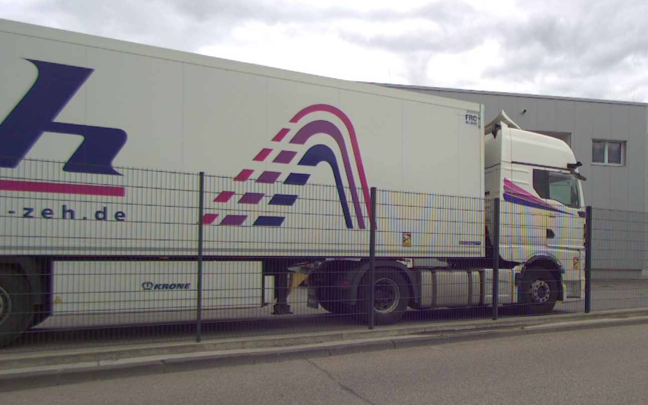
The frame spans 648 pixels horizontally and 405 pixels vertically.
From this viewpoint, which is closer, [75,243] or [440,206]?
[75,243]

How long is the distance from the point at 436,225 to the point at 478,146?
70.3 inches

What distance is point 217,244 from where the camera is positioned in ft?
24.9

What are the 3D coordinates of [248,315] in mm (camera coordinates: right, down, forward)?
(-1389, 2050, 9408)

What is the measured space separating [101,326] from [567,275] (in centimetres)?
893

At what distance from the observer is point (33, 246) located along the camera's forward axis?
270 inches

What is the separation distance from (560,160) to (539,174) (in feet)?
1.79

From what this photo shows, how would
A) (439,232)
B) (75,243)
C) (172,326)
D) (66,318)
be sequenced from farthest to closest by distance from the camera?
(66,318) > (439,232) > (172,326) > (75,243)

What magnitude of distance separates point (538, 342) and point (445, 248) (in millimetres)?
2486

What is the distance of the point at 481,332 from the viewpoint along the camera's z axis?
7.61 metres

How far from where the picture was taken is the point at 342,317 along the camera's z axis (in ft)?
27.5

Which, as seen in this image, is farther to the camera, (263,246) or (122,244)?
(263,246)

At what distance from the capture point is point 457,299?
29.4ft

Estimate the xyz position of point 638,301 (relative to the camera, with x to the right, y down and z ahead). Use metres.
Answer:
(8.11, 2.42, 11.69)

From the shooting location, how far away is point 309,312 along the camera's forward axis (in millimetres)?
9848

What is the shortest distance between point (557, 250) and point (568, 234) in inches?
18.7

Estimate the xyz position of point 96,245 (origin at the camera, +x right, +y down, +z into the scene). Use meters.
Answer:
(-3.01, 0.58, 7.07)

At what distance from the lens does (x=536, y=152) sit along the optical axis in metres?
10.1

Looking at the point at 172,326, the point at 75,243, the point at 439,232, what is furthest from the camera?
the point at 439,232

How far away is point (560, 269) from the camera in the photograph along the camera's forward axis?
9897 millimetres

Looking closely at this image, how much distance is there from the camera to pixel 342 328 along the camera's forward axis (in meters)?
7.26

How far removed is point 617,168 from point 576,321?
21580 mm

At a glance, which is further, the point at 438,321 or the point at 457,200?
the point at 457,200
